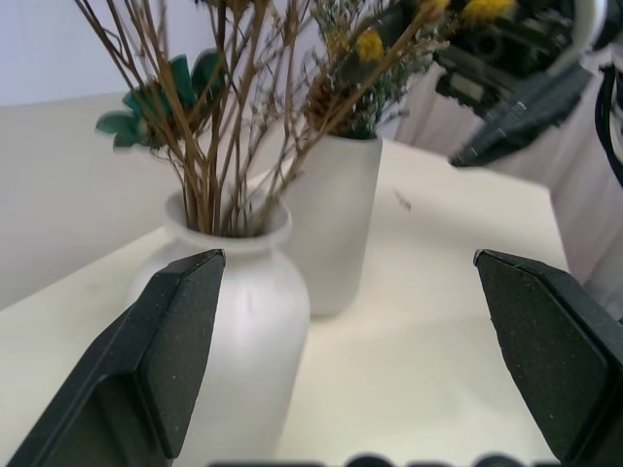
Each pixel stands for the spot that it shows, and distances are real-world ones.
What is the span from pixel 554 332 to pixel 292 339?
10.3 cm

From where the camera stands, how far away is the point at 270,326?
0.146 meters

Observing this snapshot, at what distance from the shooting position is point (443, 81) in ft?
0.656

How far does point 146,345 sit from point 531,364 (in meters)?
0.074

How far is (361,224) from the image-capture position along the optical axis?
0.265 meters

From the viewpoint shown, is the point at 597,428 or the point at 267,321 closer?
the point at 597,428

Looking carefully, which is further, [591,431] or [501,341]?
[501,341]

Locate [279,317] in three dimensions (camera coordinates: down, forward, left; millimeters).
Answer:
(32, 150, 13)

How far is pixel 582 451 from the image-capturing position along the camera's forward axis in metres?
0.064

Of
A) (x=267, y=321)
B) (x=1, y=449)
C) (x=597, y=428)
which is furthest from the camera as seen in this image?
(x=1, y=449)

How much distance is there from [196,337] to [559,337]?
0.231 ft

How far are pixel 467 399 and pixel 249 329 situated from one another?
0.656 ft

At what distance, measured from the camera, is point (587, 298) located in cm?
7.1

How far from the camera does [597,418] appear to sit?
61 millimetres

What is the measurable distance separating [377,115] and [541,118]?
0.105 meters

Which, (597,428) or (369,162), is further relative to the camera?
(369,162)

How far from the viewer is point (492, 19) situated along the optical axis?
6.59 inches

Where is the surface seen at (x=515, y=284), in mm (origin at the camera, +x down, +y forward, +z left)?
(11, 83, -44)

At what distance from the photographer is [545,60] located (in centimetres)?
16.9

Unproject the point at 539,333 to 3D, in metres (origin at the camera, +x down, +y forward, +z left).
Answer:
(0.019, 0.075, -0.045)

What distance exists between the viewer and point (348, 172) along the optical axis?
243mm

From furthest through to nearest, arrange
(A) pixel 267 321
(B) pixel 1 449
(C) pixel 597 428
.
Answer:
(B) pixel 1 449
(A) pixel 267 321
(C) pixel 597 428
